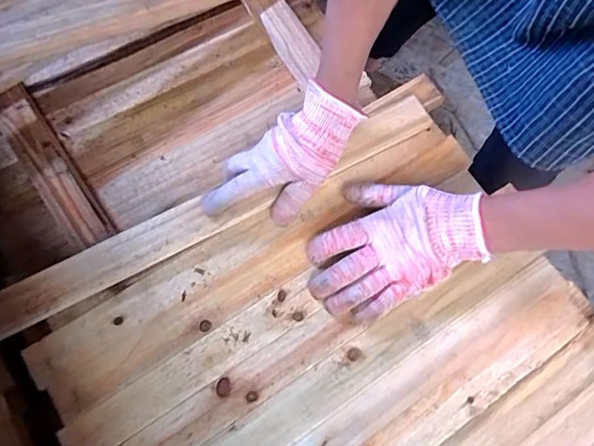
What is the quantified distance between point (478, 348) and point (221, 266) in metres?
0.275

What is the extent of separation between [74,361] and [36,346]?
0.128 feet

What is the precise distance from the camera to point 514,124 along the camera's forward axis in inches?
21.50

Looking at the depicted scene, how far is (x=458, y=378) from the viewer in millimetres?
419

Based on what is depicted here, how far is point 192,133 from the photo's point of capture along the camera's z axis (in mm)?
548

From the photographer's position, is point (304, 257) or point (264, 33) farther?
point (264, 33)

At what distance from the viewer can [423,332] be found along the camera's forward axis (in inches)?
16.92

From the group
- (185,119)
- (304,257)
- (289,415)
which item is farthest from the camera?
(185,119)

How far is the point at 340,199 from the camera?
1.537ft

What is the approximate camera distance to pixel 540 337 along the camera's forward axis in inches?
17.00

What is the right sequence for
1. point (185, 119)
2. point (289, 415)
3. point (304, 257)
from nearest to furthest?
1. point (289, 415)
2. point (304, 257)
3. point (185, 119)

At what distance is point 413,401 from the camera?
0.410 meters

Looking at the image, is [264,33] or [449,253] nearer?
[449,253]

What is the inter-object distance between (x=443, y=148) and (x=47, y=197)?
0.455 m

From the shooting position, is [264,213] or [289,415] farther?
[264,213]

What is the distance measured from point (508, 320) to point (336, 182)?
9.09 inches

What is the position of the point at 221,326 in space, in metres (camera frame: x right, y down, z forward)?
(-0.076, 0.103, 0.425)

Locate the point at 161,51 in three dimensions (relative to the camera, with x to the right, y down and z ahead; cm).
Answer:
(-18.2, -23.0, 57.9)

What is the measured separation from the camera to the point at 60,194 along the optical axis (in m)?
0.487

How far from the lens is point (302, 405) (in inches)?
16.03

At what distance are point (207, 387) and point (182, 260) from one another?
0.420 ft

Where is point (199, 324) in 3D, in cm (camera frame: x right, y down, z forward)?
(-9.7, 10.1, 42.5)

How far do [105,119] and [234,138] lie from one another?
0.167 m
